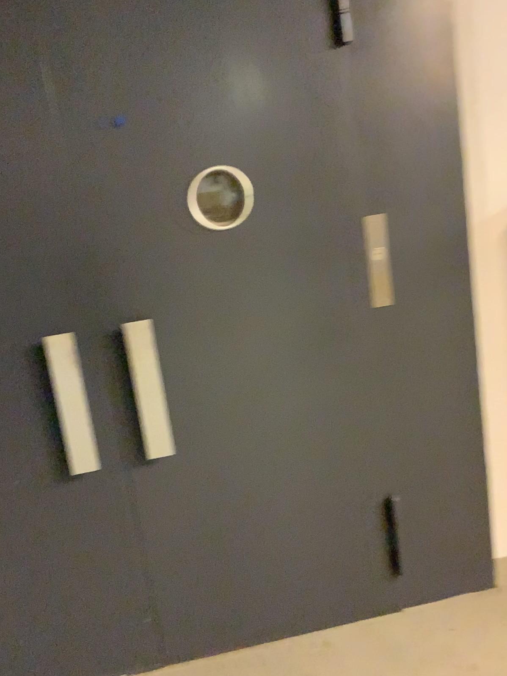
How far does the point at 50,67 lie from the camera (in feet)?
6.34

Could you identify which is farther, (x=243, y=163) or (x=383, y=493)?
(x=383, y=493)

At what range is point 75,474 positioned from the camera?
7.07ft

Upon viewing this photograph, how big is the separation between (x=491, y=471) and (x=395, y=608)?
60cm

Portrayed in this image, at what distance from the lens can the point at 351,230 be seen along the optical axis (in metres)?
2.17

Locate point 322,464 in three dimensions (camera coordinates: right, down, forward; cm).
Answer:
(24, 43, 230)

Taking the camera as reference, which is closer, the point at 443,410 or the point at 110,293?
the point at 110,293

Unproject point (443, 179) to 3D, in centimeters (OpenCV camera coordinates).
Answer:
(61, -51, 220)

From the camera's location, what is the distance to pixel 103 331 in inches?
82.6

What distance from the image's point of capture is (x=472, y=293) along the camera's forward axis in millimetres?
2283

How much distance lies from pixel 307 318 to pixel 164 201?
0.59 meters

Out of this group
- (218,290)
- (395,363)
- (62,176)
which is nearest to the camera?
(62,176)

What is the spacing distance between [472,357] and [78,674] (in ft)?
5.67

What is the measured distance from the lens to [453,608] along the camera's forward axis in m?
2.42

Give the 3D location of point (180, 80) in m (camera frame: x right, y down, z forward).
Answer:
(-0.22, -0.76, 2.00)

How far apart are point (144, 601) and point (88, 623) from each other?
203 mm

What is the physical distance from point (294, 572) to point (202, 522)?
0.39 m

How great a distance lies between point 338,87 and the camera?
6.84 feet

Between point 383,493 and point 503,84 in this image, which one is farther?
point 383,493

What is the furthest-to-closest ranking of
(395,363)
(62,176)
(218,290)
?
(395,363)
(218,290)
(62,176)

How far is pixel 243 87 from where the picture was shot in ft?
6.68

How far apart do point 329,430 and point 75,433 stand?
84 cm

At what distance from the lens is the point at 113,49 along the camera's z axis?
1.95 m
